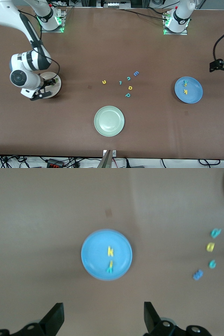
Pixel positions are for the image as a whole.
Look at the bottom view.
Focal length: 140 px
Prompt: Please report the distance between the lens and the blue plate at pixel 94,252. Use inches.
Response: Maybe 21.4 inches.

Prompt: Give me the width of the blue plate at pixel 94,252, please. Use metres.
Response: I'd say 0.200 metres.

